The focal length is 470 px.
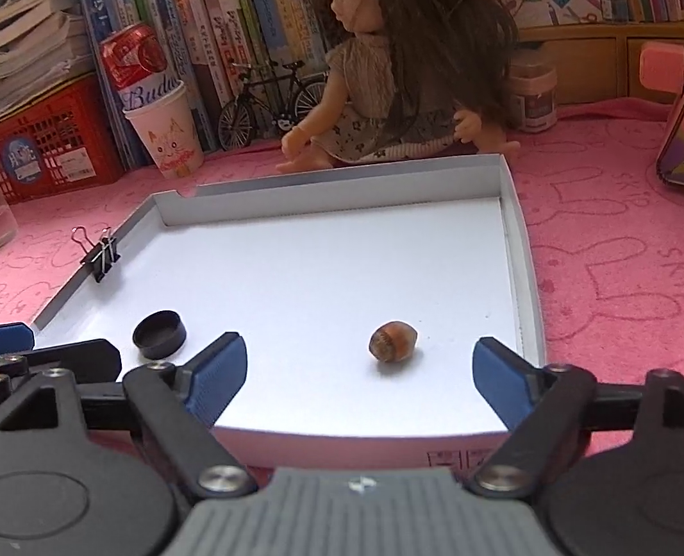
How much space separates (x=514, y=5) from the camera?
0.390m

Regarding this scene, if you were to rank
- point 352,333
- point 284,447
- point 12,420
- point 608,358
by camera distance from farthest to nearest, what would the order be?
1. point 352,333
2. point 608,358
3. point 284,447
4. point 12,420

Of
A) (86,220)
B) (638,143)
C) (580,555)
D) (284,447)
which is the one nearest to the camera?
(580,555)

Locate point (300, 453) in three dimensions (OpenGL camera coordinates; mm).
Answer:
(-16, -69, -180)

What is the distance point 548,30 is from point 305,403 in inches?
15.94

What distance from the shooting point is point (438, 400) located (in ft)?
0.689

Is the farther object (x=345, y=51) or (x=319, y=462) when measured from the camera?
(x=345, y=51)

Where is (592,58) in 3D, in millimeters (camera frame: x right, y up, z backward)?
(249, 214, -392)

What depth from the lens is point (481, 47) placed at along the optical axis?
32.8cm

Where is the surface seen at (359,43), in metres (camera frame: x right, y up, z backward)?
(0.014, 0.208, -0.391)

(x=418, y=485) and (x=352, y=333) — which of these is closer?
(x=418, y=485)

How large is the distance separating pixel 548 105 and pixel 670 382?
387 millimetres

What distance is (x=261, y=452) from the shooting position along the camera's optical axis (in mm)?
186

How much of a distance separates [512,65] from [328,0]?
7.10 inches

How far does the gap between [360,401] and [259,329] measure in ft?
0.277

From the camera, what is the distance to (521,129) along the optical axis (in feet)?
1.344

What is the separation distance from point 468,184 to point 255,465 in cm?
23.9

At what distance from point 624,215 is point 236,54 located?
1.470ft

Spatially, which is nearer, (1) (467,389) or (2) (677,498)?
(2) (677,498)

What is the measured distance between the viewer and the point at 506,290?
25.5 centimetres

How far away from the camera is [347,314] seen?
0.890ft

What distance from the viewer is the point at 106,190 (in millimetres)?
561

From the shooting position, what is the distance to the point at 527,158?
375 mm
